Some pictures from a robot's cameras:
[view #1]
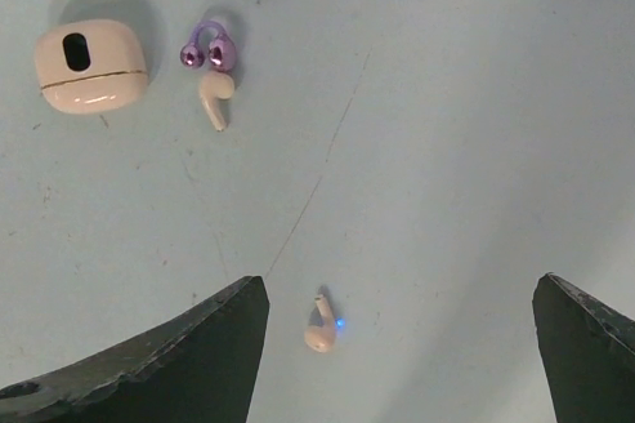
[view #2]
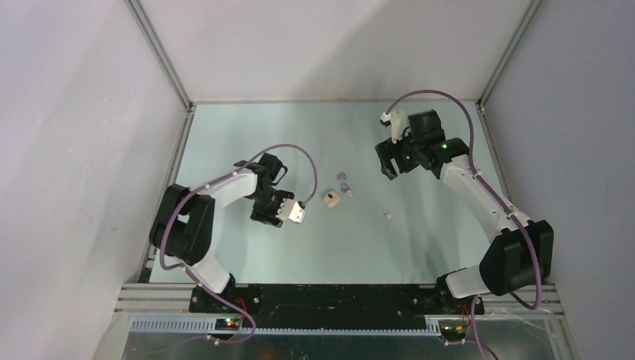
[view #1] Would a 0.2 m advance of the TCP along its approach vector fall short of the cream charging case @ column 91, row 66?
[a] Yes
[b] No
b

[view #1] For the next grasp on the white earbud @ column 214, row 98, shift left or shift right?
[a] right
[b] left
b

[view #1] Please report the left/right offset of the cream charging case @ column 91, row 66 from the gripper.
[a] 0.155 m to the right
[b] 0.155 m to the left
b

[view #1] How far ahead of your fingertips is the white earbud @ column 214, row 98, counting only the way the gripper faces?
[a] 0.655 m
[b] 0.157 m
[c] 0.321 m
b

